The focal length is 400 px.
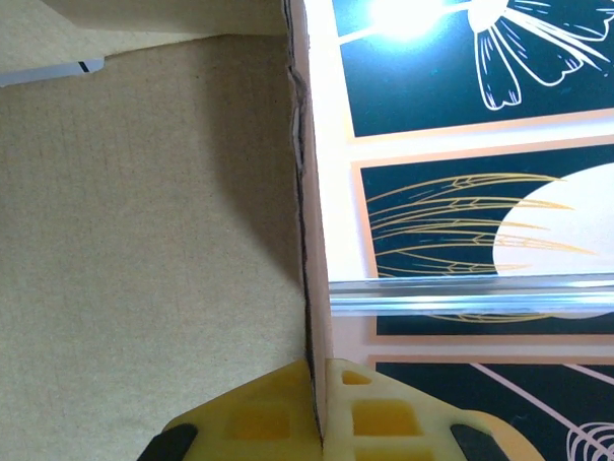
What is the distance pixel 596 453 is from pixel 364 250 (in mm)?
359

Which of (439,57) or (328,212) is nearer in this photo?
(439,57)

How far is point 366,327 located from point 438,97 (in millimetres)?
352

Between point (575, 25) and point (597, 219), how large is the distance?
0.821ft

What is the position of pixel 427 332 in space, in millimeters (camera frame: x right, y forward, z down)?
(178, 586, 150)

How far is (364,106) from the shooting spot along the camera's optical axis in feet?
1.408

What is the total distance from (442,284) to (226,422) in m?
0.578

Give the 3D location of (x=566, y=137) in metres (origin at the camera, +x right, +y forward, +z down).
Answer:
(0.277, 0.420, -0.099)

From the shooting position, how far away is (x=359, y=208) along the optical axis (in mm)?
532

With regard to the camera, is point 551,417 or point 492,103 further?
point 551,417

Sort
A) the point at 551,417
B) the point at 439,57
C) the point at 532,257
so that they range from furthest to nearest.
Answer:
the point at 532,257 → the point at 551,417 → the point at 439,57

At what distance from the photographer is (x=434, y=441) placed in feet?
0.189

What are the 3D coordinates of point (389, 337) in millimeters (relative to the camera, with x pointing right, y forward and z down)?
(122, 593, 159)

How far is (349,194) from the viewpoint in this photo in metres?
0.518

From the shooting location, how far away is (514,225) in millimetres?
515

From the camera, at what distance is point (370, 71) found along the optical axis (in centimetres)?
40.3

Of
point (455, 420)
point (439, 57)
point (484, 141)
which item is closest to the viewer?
point (455, 420)

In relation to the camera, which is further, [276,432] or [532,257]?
[532,257]

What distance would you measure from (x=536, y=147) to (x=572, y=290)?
24.4cm

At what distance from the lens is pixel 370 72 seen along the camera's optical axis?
40.3cm

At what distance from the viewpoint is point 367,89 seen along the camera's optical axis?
1.364 feet

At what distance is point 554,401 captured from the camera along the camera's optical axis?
19.20 inches

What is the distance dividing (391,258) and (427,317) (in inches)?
4.27
